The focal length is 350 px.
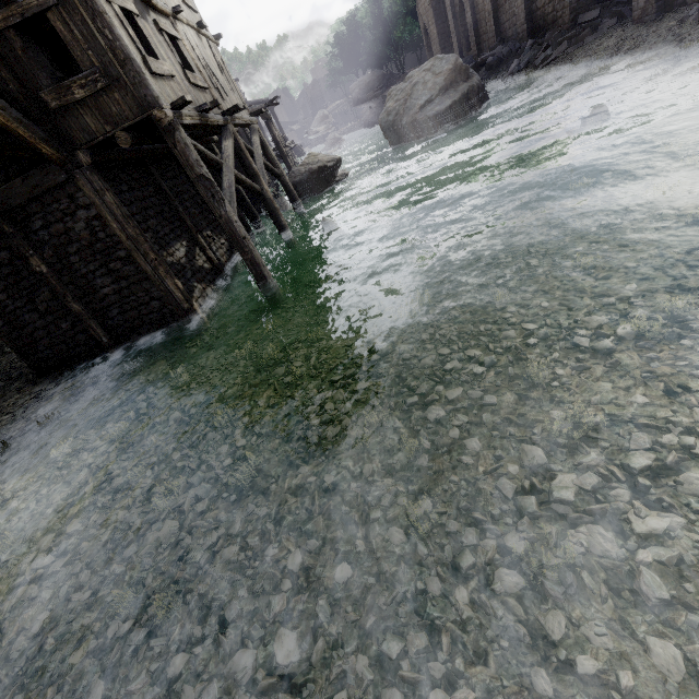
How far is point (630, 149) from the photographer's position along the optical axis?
27.4ft

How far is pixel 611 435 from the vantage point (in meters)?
3.34

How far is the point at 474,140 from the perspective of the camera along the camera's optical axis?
15.7 metres

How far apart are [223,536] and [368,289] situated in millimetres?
5624

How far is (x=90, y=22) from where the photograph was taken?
21.7 ft

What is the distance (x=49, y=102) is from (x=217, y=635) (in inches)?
390

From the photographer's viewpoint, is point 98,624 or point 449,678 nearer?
point 449,678

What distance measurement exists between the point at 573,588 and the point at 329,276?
8.10 m

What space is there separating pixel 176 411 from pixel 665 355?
24.1ft

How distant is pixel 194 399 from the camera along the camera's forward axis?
6.64 metres

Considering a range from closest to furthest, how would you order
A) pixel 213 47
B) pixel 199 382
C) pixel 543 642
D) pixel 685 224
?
pixel 543 642, pixel 685 224, pixel 199 382, pixel 213 47

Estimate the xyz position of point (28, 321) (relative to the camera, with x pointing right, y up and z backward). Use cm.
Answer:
(-872, 76, -951)

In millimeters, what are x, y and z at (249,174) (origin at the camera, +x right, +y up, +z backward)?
(-3469, 6085, -12133)

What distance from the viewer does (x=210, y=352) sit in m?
8.29

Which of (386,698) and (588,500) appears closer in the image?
(386,698)

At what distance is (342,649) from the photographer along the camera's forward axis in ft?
9.09

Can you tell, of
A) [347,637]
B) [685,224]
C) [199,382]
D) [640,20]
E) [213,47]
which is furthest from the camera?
[640,20]

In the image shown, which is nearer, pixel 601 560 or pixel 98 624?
pixel 601 560

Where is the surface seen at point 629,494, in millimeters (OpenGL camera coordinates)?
(2320, -1199, -2895)

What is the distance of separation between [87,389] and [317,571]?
27.4 ft

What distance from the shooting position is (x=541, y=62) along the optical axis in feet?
62.5

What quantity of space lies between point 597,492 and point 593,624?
1021 mm

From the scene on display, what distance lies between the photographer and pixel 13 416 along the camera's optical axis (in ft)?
28.7
